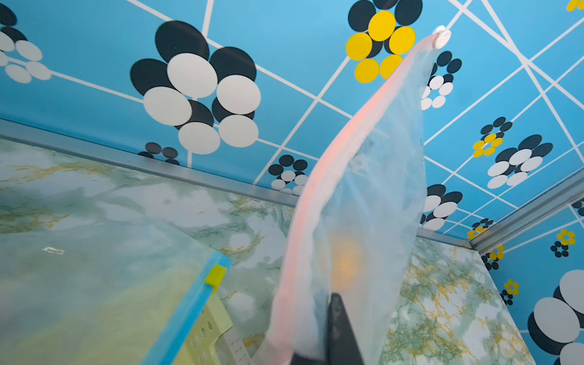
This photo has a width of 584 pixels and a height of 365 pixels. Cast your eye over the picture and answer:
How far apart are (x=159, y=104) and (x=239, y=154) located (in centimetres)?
12.4

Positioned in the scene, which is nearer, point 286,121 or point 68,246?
point 68,246

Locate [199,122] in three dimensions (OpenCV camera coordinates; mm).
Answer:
(-125, -79, 375)

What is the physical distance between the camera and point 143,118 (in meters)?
0.366

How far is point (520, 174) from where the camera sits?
0.506m

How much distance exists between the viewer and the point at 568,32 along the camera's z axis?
296 millimetres

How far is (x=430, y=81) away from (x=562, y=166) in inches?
16.38

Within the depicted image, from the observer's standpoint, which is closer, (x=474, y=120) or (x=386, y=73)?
(x=386, y=73)

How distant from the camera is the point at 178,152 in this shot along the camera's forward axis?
1.345ft

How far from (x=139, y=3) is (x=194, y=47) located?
0.192ft

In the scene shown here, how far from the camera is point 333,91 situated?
1.145ft

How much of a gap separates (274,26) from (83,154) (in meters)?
0.281

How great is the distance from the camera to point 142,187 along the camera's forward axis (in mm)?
367

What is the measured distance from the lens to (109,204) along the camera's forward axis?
0.337 meters

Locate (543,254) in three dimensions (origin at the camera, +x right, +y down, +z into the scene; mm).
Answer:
(584, 158, 566)

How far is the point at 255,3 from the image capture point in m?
0.269
